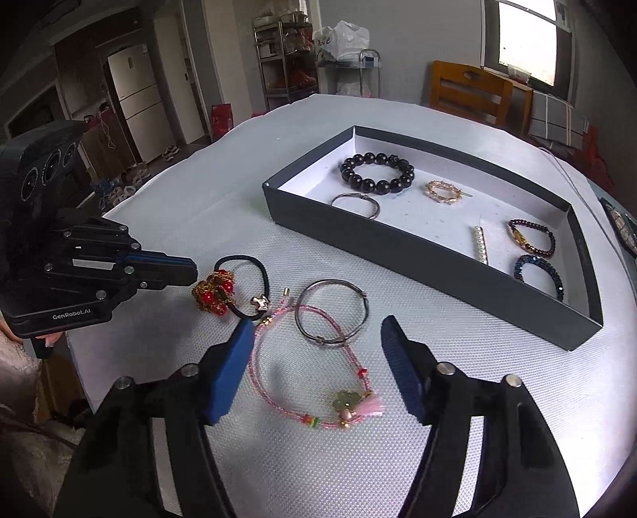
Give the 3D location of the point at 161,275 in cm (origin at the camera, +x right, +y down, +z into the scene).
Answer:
(-10.1, 0.9, 13.7)

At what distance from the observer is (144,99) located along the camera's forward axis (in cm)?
198.8

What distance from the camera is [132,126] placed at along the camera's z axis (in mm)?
2057

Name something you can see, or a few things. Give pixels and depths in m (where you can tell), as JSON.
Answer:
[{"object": "thin dark bangle", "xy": [332, 314]}, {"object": "black bead bracelet", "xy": [376, 173]}, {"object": "pink cord bracelet", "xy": [310, 383]}, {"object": "dark open box", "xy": [418, 259], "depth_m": 0.149}]

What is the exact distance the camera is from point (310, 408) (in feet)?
0.385

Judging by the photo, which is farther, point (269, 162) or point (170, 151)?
point (170, 151)

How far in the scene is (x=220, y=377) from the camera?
0.234ft

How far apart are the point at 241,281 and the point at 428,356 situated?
0.143 meters

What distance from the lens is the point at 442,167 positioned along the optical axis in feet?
0.796

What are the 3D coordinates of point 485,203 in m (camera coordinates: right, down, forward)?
(0.185, -0.063, 0.214)

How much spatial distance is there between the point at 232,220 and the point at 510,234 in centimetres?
27.7

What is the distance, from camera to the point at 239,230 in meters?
0.220

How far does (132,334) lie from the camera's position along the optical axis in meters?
0.153

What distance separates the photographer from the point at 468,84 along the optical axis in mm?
751

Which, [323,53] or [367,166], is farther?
[323,53]

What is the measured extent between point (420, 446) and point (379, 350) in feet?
0.213

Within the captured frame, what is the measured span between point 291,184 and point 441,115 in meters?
0.472

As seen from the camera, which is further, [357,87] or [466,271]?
[357,87]
